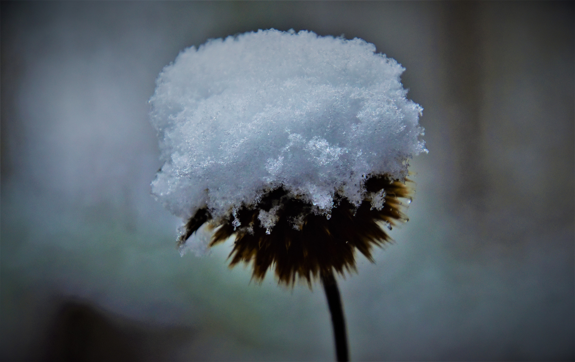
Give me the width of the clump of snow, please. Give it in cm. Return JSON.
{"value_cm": 3.0}

